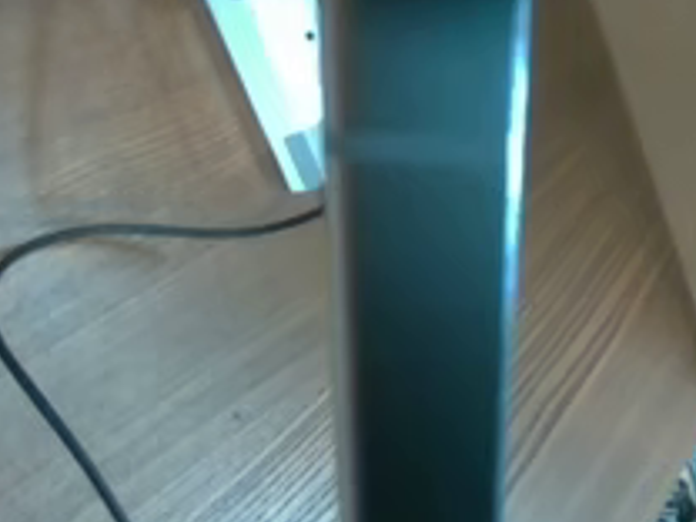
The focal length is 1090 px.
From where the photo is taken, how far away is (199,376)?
19.49 inches

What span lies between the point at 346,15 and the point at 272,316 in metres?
0.493

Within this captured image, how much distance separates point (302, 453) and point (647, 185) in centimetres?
48.2

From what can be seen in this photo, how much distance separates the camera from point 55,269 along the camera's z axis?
1.471 feet

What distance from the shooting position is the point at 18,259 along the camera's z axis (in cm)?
43.7

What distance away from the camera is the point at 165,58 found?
51.7cm

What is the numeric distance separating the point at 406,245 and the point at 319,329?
1.679 ft

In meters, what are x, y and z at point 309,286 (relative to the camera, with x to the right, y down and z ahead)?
(-0.019, 0.014, 0.562)

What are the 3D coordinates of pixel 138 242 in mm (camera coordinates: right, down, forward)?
(-90, -7, 484)

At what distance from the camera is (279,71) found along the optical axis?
0.543 m

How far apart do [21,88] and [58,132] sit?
2.2cm

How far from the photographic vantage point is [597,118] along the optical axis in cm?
84.7

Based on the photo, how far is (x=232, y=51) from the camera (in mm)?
549

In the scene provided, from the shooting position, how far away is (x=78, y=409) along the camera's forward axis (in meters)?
0.443

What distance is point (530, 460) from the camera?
691 millimetres

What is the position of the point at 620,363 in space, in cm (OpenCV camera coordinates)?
(20.8, 7.8, 80.9)

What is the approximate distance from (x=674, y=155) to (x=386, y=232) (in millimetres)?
886
